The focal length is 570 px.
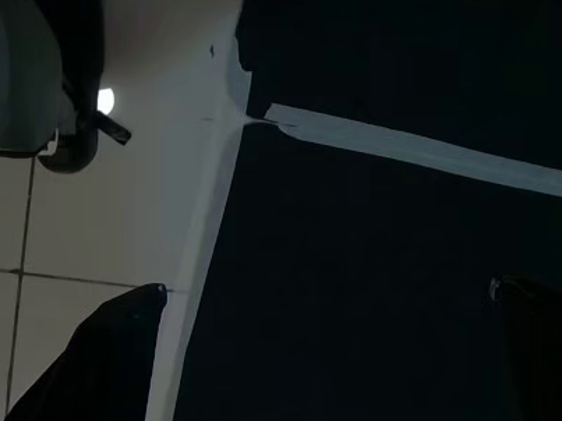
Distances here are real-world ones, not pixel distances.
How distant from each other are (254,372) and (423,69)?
0.328 m

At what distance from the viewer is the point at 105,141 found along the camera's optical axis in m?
0.548

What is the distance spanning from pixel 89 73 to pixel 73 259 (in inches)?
7.71

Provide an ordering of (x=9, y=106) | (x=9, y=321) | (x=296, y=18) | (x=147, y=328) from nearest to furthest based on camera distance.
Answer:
(x=147, y=328) < (x=9, y=106) < (x=296, y=18) < (x=9, y=321)

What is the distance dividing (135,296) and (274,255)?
42.5 centimetres

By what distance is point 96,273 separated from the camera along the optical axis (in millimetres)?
582

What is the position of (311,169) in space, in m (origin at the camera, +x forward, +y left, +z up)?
(0.506, -0.027, 0.037)

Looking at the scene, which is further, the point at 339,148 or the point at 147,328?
the point at 339,148

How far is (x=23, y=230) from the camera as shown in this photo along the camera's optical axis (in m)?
0.596

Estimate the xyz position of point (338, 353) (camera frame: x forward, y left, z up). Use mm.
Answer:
(559, -56, -140)

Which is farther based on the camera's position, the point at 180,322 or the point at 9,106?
the point at 180,322

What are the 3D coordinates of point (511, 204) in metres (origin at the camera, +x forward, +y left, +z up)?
(0.529, -0.215, 0.006)

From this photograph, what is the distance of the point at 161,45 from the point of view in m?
0.514

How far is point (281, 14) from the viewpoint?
1.580 ft

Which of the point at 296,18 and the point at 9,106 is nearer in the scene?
the point at 9,106

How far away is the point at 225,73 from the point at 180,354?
0.905 feet

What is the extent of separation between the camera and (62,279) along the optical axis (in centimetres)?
59.8

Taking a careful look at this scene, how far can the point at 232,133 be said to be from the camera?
50.6 centimetres

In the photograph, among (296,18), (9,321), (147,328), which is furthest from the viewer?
(9,321)

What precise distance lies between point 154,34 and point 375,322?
1.127 ft

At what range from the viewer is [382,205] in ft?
1.698

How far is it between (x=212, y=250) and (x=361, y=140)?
0.172 m

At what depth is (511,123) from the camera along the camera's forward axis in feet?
1.664
